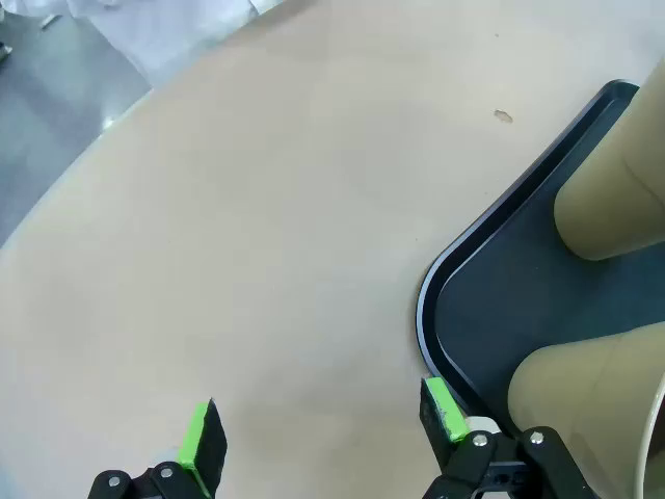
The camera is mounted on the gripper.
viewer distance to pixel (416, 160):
10in.
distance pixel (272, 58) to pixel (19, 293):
12in.
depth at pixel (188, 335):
9in.
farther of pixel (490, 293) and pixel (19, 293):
Pixel (19, 293).
